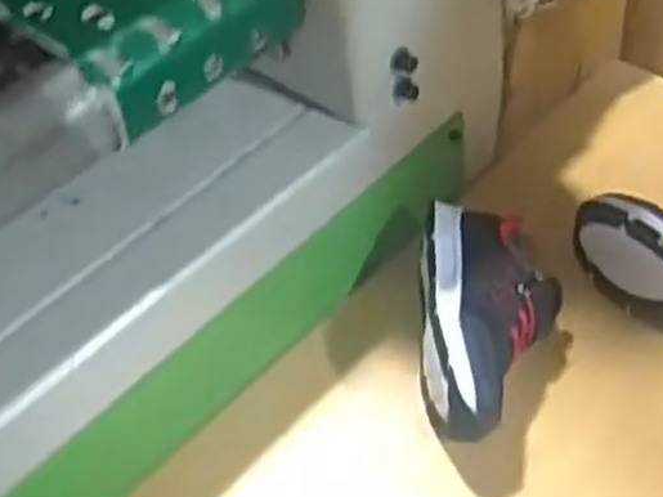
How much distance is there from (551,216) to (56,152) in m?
0.370

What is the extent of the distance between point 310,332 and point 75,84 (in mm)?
254

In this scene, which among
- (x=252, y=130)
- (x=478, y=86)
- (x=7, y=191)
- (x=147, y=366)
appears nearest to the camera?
(x=7, y=191)

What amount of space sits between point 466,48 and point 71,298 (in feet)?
1.039

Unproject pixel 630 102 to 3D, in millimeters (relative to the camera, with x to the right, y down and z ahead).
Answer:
(251, -123, 792)

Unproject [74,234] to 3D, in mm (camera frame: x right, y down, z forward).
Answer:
(-158, -8, 600)

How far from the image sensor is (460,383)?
561mm

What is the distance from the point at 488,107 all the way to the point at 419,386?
0.764 ft

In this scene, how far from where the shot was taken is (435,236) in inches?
25.44

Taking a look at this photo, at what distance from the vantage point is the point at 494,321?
596 millimetres

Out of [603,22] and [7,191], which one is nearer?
[7,191]

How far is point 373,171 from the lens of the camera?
25.99 inches

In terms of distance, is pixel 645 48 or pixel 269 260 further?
pixel 645 48

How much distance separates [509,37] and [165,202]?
0.934 ft

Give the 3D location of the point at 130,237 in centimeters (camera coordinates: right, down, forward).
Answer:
(-12.3, -0.7, 59.7)

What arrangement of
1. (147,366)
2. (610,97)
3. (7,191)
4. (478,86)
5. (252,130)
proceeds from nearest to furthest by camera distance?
(7,191) → (147,366) → (252,130) → (478,86) → (610,97)

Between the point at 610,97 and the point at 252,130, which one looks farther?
the point at 610,97

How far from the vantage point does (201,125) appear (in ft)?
2.123

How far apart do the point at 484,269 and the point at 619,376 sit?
119 millimetres

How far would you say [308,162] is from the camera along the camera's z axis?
616mm

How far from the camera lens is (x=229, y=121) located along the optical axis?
647 millimetres

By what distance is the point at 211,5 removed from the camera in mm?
550

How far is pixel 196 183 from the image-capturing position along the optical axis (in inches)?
24.37
